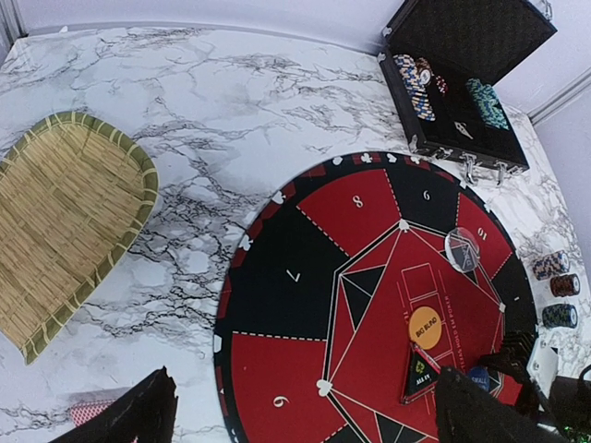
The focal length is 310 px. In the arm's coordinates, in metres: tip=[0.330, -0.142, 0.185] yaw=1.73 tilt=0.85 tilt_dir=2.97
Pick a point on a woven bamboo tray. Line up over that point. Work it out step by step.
Woven bamboo tray: pixel (78, 185)
Going straight down, the gripper lands at: (234, 359)
Offset right in the image ~ -0.163 m
Offset up in the image ~ 0.144 m
Image right, in the arm's axes = (cos(yaw), sin(yaw)) = (cos(1.73), sin(1.73)) = (-0.159, 0.987)
Image up, in the arm's axes = (-sin(yaw), cos(yaw)) = (-0.987, -0.159)
Move = offset right * image right + offset up * image up = -0.163 * (-0.159, 0.987) + 0.144 * (-0.987, -0.159) = (-0.116, -0.184) m
New position = tip + move = (0.330, -0.142) + (-0.116, -0.184) = (0.214, -0.326) m
Distance to move = sqrt((-0.116)**2 + (-0.184)**2) = 0.218 m
Lined up before the move (within 0.02 m)? 0.218 >= 0.02, so no
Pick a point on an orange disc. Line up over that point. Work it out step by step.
Orange disc: pixel (426, 320)
Going straight down, the gripper lands at: (234, 359)
Offset right in the image ~ 0.211 m
Offset up in the image ~ 0.032 m
Image right, in the arm's axes = (cos(yaw), sin(yaw)) = (cos(1.73), sin(1.73)) = (-0.159, 0.987)
Image up, in the arm's axes = (-sin(yaw), cos(yaw)) = (-0.987, -0.159)
Move = offset right * image right + offset up * image up = 0.211 * (-0.159, 0.987) + 0.032 * (-0.987, -0.159) = (-0.065, 0.203) m
New position = tip + move = (0.330, -0.142) + (-0.065, 0.203) = (0.265, 0.061) m
Distance to move = sqrt((-0.065)**2 + 0.203**2) = 0.213 m
Lined up before the move (within 0.02 m)? 0.213 >= 0.02, so no
